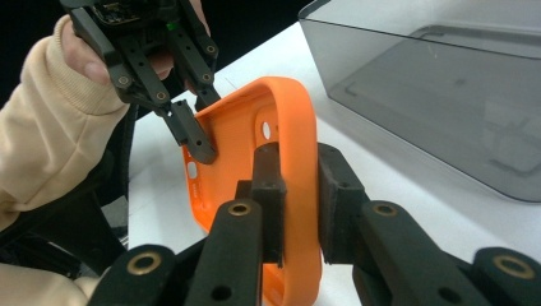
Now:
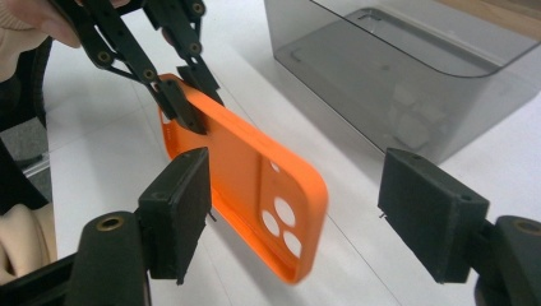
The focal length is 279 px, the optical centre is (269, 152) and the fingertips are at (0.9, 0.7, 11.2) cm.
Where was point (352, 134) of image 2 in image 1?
[434, 165]
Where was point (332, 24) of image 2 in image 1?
[388, 51]
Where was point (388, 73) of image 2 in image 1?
[465, 87]
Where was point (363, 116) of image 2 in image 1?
[443, 142]
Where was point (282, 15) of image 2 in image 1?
[328, 52]
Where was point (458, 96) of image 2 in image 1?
out of view
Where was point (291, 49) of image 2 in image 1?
[345, 84]
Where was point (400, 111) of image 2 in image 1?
[498, 135]
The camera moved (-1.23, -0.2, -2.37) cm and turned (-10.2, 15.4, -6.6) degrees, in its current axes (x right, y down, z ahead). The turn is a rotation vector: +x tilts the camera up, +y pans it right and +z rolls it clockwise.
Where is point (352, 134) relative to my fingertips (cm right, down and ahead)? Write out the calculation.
Match in image 1: (434, 165)
Lens distortion: small
Corrected for the turn = (434, 165) rotated by (10.2, -15.4, 6.6) degrees = (346, 129)
Disparity in x = 346 - 352 = -6 px, too small to triangulate
Depth ~ 25.5 cm
Right of the camera = (x - centre x) * depth / focal length = (352 - 269) * 25.5 / 279 = 7.6 cm
Down from the camera = (y - centre y) * depth / focal length = (134 - 152) * 25.5 / 279 = -1.6 cm
Offset = (right, down, depth) - fingertips = (7.6, -1.6, 25.5) - (0.9, 0.7, 11.2) = (6.7, -2.3, 14.3) cm
Would closing now pinch that exact spot? no
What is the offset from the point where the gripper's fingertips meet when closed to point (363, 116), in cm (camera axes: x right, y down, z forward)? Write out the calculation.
Match in image 1: (443, 142)
Lens distortion: small
Corrected for the turn = (443, 142) rotated by (10.2, -15.4, 6.6) degrees = (356, 110)
Disparity in x = 356 - 363 = -7 px, too small to triangulate
Depth ~ 24.2 cm
Right of the camera = (x - centre x) * depth / focal length = (363 - 269) * 24.2 / 279 = 8.2 cm
Down from the camera = (y - centre y) * depth / focal length = (116 - 152) * 24.2 / 279 = -3.1 cm
Offset = (right, down, depth) - fingertips = (8.2, -3.1, 24.2) - (0.9, 0.7, 11.2) = (7.3, -3.8, 13.0) cm
Would closing now pinch that exact spot? no
